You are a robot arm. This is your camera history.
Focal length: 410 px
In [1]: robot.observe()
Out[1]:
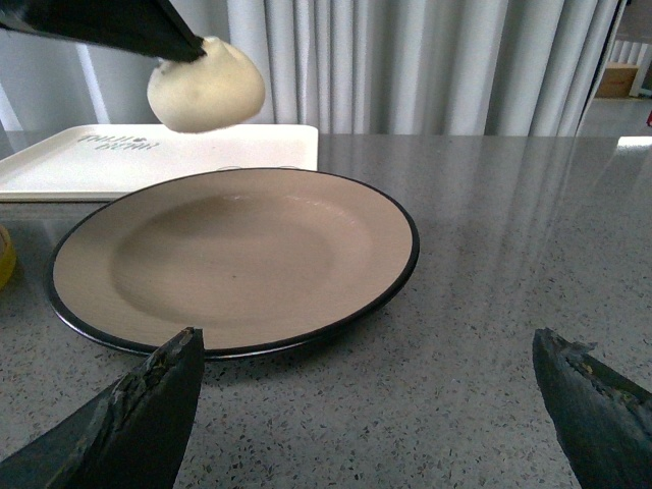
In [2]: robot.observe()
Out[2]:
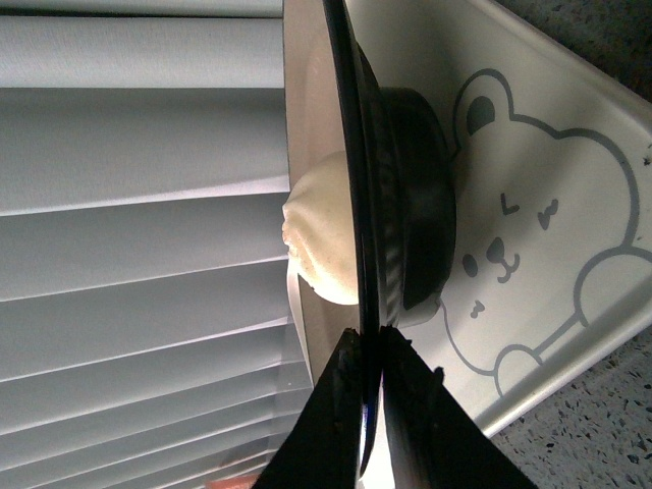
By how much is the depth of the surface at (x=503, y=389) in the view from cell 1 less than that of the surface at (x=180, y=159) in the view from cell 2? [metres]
0.137 meters.
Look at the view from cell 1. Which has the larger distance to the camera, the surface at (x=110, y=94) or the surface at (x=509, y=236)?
The surface at (x=110, y=94).
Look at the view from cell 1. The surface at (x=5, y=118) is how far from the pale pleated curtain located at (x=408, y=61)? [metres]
0.655 meters.
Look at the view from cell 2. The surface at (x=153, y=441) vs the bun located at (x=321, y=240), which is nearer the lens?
The bun located at (x=321, y=240).
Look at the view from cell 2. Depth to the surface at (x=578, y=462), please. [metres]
0.132 meters.
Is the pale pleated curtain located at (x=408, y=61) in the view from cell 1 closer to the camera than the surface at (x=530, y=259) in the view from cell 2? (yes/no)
No.
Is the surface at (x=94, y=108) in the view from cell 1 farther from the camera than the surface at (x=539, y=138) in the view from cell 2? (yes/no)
Yes.
